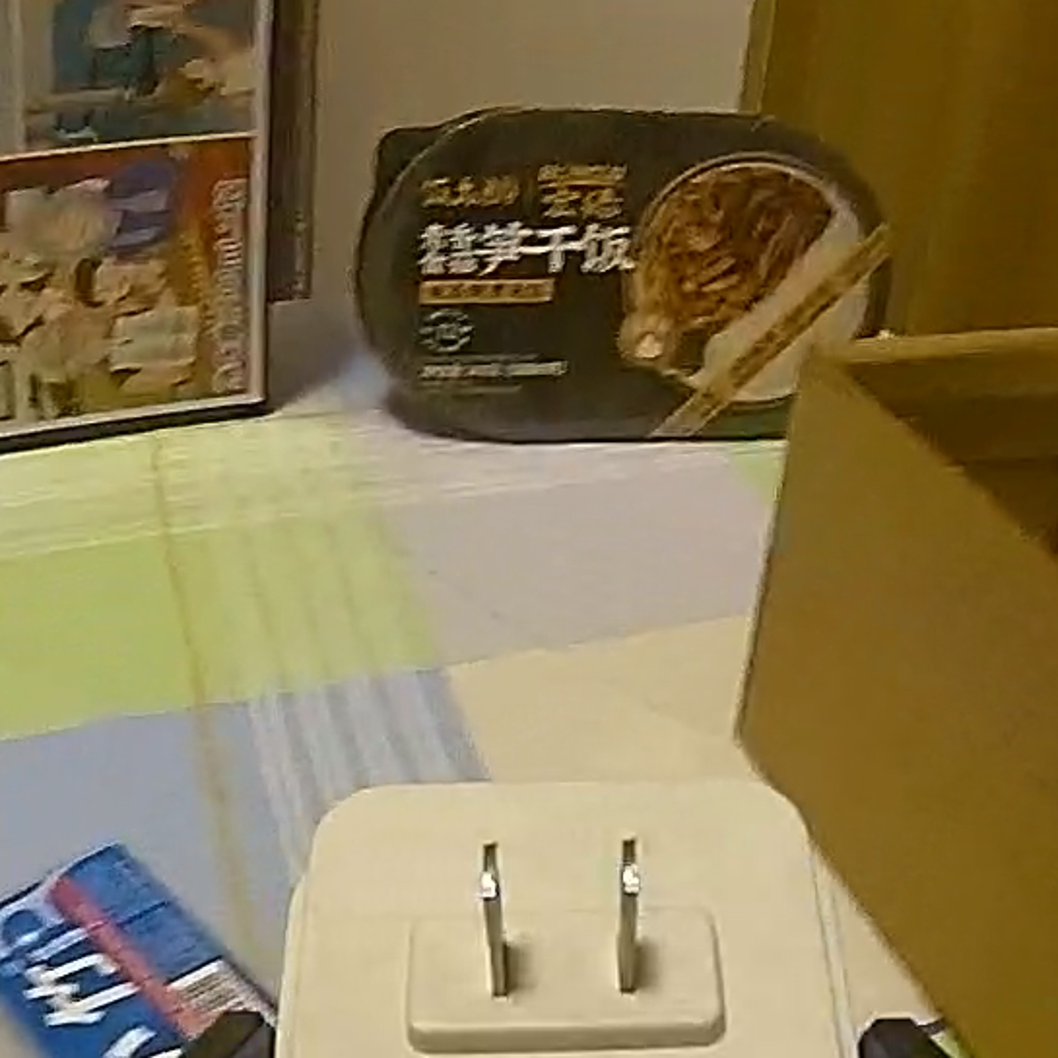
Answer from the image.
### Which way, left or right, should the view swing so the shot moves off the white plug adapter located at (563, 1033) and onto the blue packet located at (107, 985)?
left

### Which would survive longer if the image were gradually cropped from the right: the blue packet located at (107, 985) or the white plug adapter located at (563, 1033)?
the blue packet

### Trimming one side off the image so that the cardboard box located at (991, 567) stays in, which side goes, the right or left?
left

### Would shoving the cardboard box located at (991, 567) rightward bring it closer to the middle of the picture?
no

